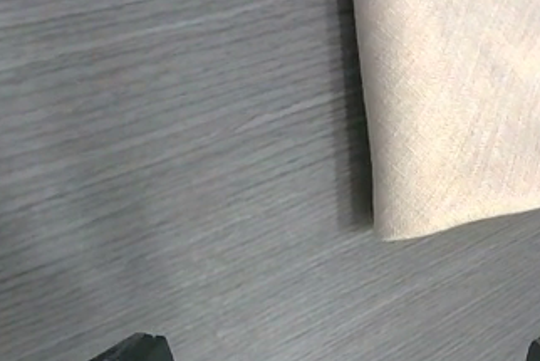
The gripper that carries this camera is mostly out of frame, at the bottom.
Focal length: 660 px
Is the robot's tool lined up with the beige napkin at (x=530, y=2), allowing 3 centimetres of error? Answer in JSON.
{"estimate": false}
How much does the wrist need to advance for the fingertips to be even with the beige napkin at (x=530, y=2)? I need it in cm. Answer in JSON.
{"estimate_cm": 19.3}
